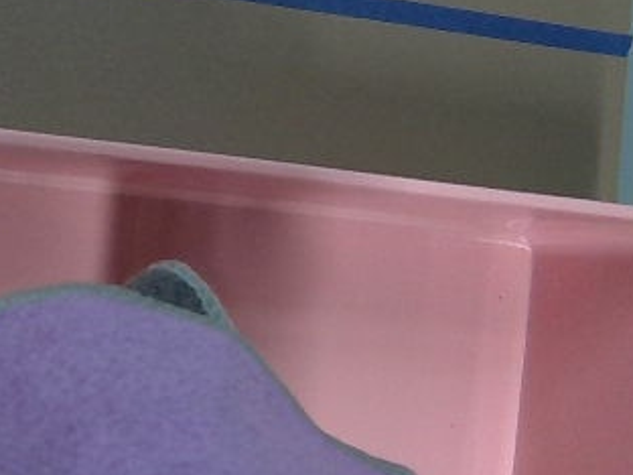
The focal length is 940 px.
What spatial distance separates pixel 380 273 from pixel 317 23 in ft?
0.344

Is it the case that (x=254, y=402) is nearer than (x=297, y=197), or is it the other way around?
(x=254, y=402)

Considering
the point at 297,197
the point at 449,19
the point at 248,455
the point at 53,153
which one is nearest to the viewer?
the point at 248,455

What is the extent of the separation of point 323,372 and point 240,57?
0.427ft

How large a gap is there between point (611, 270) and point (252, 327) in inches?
5.51

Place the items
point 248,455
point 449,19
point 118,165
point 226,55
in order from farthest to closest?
point 449,19
point 226,55
point 118,165
point 248,455

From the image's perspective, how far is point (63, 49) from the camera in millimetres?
340

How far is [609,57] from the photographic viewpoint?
42.8 cm

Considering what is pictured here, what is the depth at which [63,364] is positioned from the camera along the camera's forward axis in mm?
200

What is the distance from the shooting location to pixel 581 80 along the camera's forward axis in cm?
42.3

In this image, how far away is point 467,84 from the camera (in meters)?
0.403

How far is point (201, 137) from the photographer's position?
36.2 centimetres

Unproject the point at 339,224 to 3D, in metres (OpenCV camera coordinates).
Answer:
(0.009, -0.005, 0.381)

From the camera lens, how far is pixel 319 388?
1.258 ft

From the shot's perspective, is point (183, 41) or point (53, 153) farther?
point (183, 41)

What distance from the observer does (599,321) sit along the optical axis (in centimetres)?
38.1

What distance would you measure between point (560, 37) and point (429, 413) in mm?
171

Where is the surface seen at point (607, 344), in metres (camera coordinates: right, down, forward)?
(0.111, 0.041, 0.377)

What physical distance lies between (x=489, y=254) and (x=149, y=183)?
16.0 centimetres

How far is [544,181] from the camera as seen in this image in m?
0.419

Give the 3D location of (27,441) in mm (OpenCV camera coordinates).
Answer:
(-62, 44, 197)

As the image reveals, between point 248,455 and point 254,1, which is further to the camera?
point 254,1
